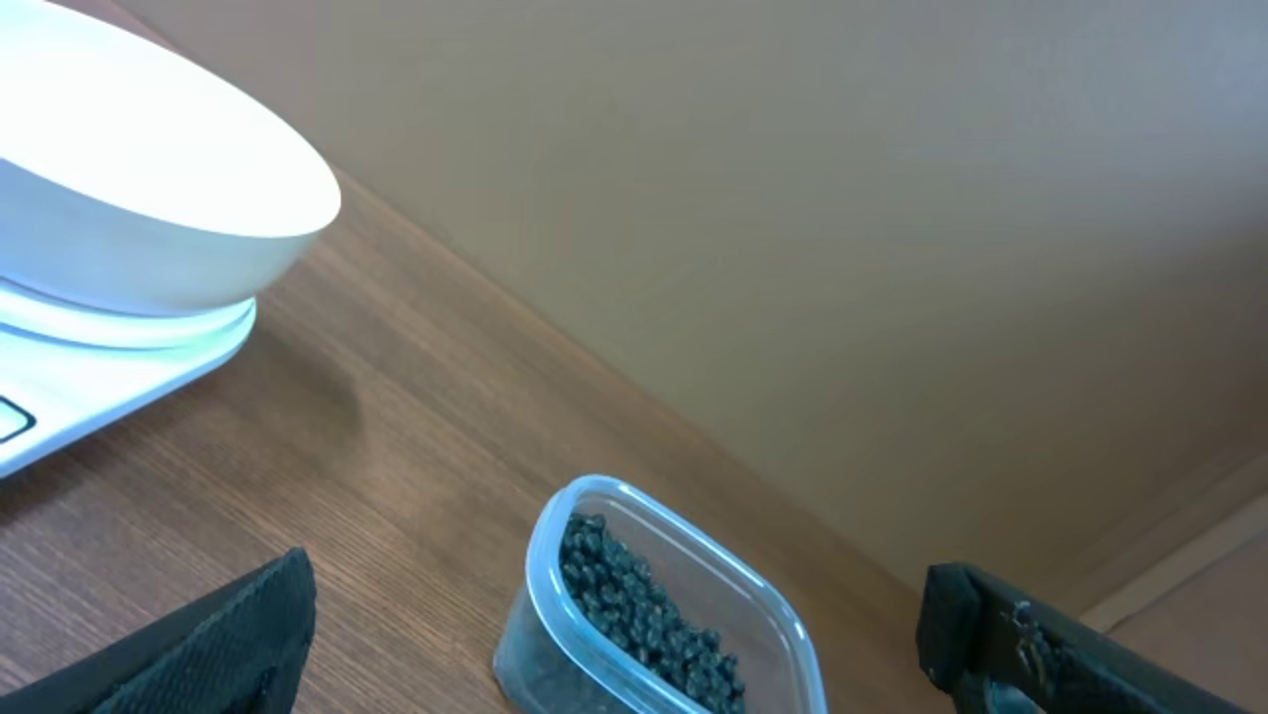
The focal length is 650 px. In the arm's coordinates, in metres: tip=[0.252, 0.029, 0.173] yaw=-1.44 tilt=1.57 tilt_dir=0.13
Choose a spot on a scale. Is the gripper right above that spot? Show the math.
Scale: at (169, 191)
Spot straight below the gripper: below the picture
Offset right in the picture ≈ -0.205 m
Offset up in the picture ≈ 0.270 m
Picture right, in the arm's axes = (cos(yaw), sin(yaw)) = (cos(-1.44), sin(-1.44)) = (0.130, -0.991)
Picture up, in the arm's axes = (-sin(yaw), cos(yaw)) = (0.991, 0.130)
Move = offset right · picture right + offset up · picture up = -0.205 · (0.130, -0.991) + 0.270 · (0.991, 0.130) = (0.241, 0.238) m
Goal = tip + move = (0.252, 0.029) + (0.241, 0.238) = (0.493, 0.267) m
Length of the move = √(0.241² + 0.238²) = 0.339 m
Lined up (within 0.02 m)? 0.339 ≥ 0.02, so no
